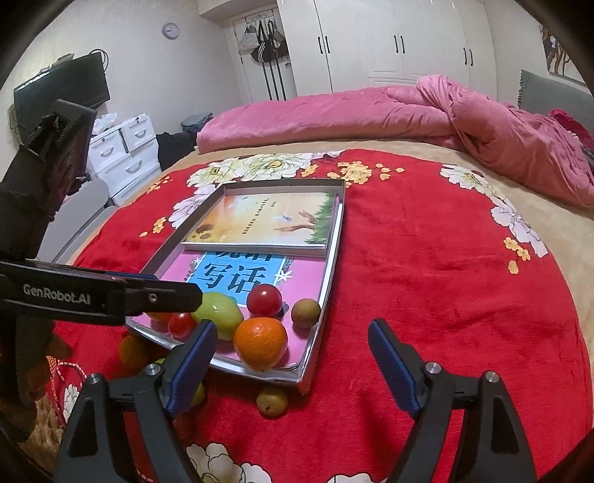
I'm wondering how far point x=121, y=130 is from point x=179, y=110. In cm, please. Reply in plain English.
Measured in 3D, the distance from point x=179, y=110 to point x=121, y=130 is 106.9 cm.
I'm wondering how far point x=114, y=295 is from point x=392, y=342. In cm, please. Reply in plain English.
Measured in 3D, the distance from point x=392, y=342 to point x=114, y=295 is 11.8 cm.
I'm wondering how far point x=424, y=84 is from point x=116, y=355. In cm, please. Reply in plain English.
Measured in 3D, the distance from point x=116, y=355 to point x=424, y=84 is 115.2 cm.
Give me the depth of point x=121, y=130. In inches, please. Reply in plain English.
From where the picture was taken, point x=121, y=130 is about 37.7 in away.
